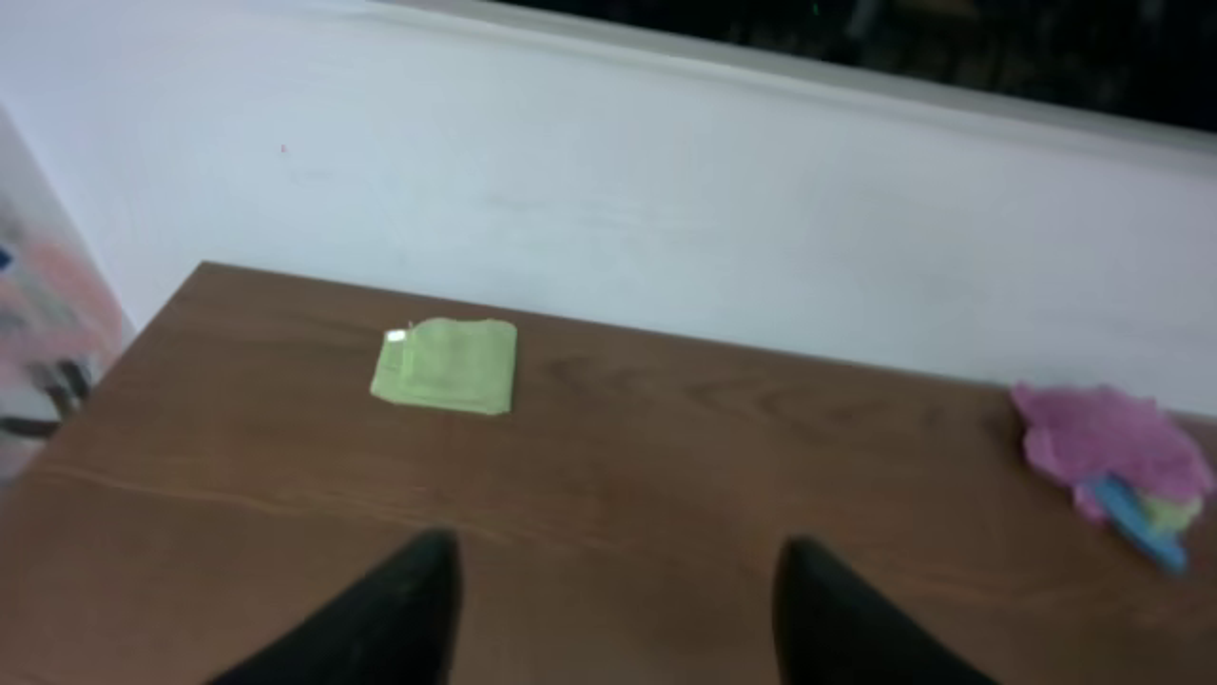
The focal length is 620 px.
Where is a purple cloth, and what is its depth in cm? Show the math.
Position in the image: (1100, 434)
Edges: (1028, 459), (1176, 428)
Size in pixels = sqrt((1176 - 1028)**2 + (459 - 428)**2) = 151 px
Physical size ~ 18.3 cm
Distance = focal length * physical size / size in pixels = 620 * 18.3 / 151 = 75.1 cm
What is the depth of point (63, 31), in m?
0.72
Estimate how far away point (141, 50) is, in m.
0.73
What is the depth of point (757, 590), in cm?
66.3
